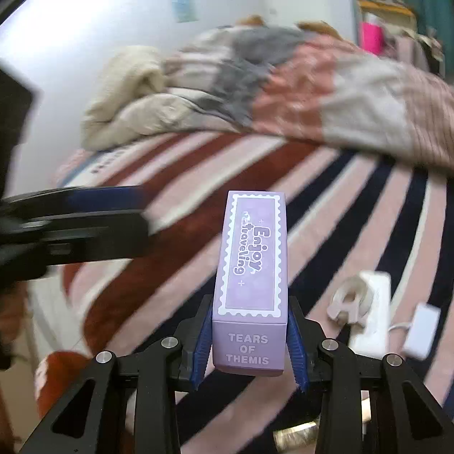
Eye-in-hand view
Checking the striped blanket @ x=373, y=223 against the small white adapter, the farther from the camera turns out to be the striped blanket.
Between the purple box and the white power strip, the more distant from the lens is the white power strip.
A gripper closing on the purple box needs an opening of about 3.6 centimeters.
